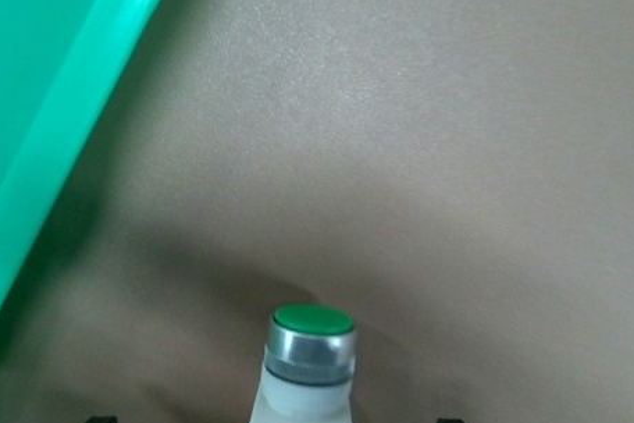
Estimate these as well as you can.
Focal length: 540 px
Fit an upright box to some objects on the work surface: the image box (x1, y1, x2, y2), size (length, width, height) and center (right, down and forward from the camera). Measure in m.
1. green push button switch: [274, 305, 355, 337], [0.022, 0.002, 0.033], [-0.001, 0.031, 0.161] m

